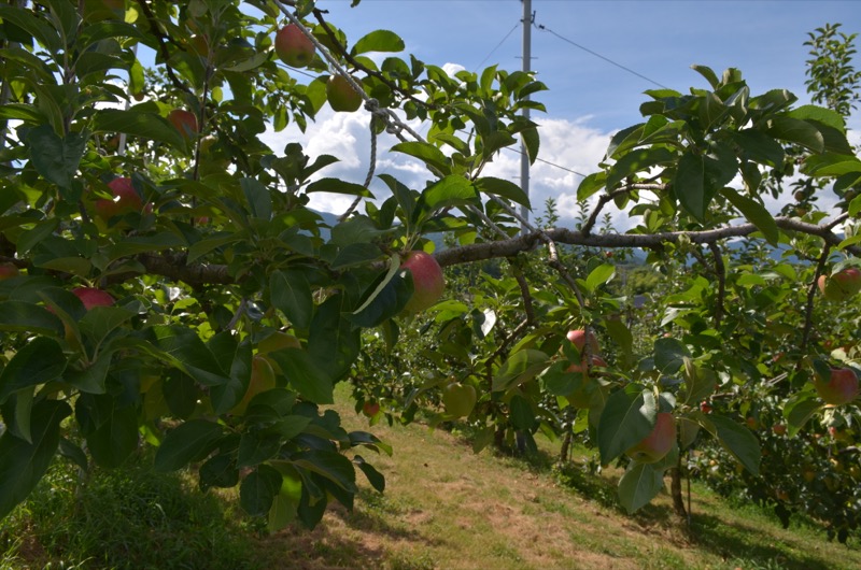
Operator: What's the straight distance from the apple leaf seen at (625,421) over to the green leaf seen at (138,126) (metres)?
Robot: I get 0.641m.
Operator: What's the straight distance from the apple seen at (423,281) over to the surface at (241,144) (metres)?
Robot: I get 0.547m.
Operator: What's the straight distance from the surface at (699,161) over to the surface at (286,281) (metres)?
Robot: I get 0.474m.
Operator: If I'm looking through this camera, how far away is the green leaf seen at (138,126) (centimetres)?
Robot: That's 86.6cm.
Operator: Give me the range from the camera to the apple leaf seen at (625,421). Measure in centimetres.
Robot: I'd estimate 79.1cm.
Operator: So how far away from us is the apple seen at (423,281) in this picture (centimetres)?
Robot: 82.8cm.
